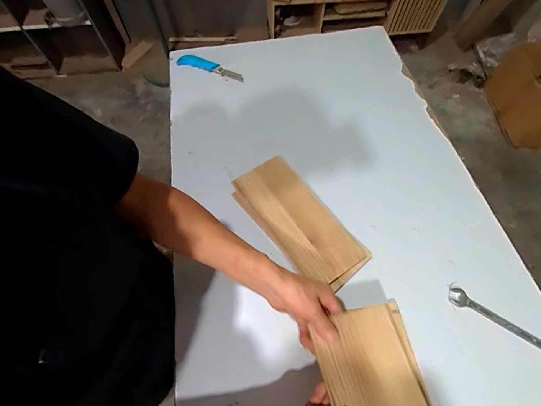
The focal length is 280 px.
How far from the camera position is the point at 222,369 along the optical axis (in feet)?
1.626

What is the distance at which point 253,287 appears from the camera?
42.1 centimetres

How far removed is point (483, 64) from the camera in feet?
6.655

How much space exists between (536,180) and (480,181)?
32.8 cm

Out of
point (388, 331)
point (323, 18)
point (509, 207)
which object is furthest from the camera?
point (323, 18)

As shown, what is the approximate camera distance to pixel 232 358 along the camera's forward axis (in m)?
0.505

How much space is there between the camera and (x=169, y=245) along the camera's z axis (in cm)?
39.5

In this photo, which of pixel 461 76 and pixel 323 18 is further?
pixel 461 76

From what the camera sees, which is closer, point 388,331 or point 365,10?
point 388,331

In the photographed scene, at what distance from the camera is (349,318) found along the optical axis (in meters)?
0.437

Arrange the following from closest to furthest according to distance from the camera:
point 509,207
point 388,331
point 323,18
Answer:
1. point 388,331
2. point 509,207
3. point 323,18

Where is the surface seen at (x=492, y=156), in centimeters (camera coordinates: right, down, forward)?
(144.6, -30.3, 180.9)

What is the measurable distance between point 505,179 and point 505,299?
1603 mm

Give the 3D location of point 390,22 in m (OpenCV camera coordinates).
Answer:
(0.856, -1.291, 1.983)

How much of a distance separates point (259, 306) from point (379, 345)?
22.2 cm

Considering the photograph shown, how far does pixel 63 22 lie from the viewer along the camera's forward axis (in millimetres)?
2028

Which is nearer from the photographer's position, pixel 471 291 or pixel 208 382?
pixel 208 382

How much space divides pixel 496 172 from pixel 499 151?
0.170 m

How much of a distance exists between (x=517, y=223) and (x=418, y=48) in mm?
1490

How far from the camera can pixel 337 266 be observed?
547 mm

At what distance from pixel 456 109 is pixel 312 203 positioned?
1.899m

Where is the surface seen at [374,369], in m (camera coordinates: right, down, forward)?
(0.149, 0.239, 0.398)

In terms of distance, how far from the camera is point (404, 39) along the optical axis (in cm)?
211.0
